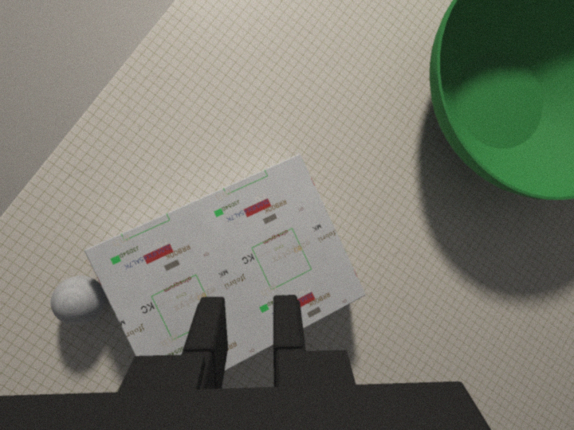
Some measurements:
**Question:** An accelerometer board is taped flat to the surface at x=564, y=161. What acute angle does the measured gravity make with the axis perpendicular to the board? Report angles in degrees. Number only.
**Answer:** 42

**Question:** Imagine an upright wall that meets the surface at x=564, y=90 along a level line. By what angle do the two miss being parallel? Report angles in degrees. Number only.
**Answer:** 56

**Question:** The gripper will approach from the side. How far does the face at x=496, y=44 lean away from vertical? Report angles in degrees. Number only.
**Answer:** 60

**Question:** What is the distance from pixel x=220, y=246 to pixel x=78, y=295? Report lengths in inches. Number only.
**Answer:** 4.9

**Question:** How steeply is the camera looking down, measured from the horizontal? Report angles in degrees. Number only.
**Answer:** 80

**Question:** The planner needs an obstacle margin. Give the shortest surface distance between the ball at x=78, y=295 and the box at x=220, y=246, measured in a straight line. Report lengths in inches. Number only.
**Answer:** 0.4

